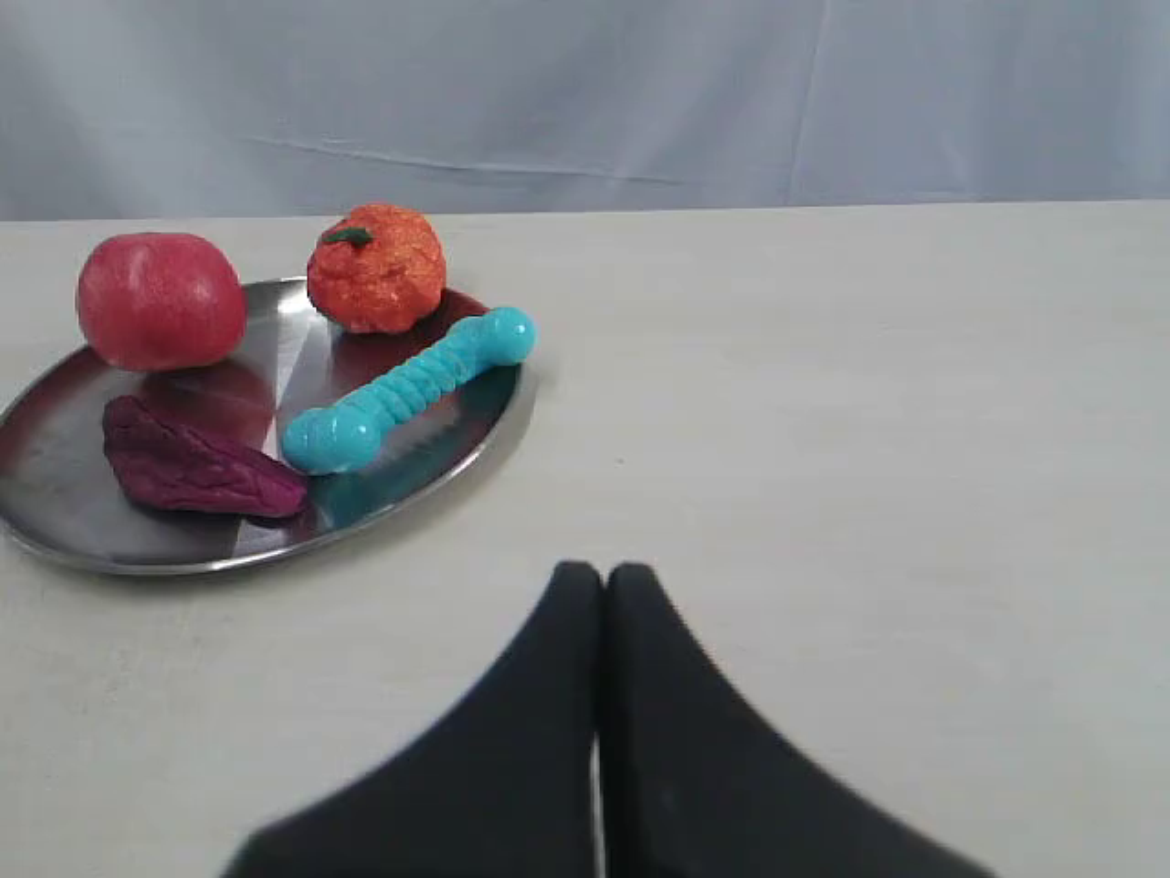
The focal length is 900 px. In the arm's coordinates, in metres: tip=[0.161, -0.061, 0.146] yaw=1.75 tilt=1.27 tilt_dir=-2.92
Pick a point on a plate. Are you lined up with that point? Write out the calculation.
Plate: pixel (66, 511)
Spot straight below the gripper: below the image
Offset right in the image ≈ -0.248 m
Offset up in the image ≈ 0.219 m
Image right, in the arm's axes = (cos(yaw), sin(yaw)) = (cos(1.75), sin(1.75)) = (-0.178, 0.984)
Image up, in the arm's axes = (-sin(yaw), cos(yaw)) = (-0.984, -0.178)
Move = offset right * image right + offset up * image up = -0.248 * (-0.178, 0.984) + 0.219 * (-0.984, -0.178) = (-0.171, -0.283) m
New position = tip + move = (0.161, -0.061) + (-0.171, -0.283) = (-0.010, -0.344) m
Length of the move = sqrt((-0.171)^2 + (-0.283)^2) = 0.331 m
Lined up (within 0.02 m)? 0.331 >= 0.02, so no
